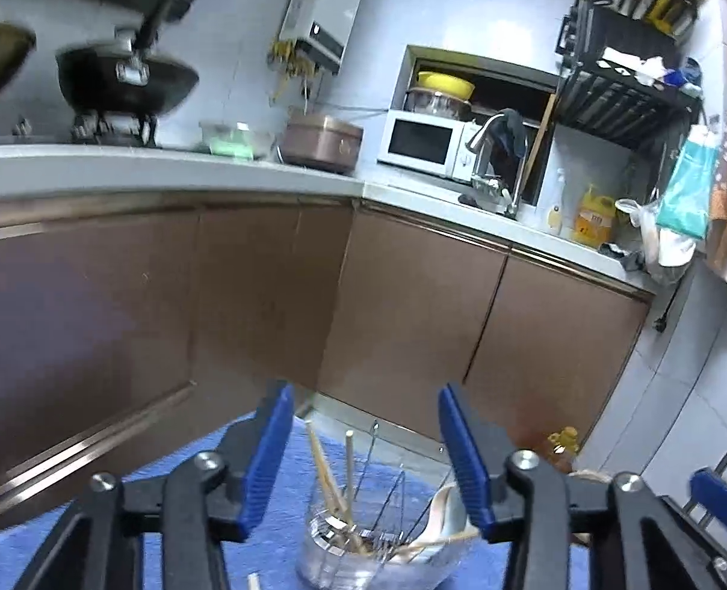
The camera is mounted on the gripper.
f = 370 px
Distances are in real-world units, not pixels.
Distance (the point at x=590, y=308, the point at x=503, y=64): 112.1cm
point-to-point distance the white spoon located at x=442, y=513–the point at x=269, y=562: 18.0cm
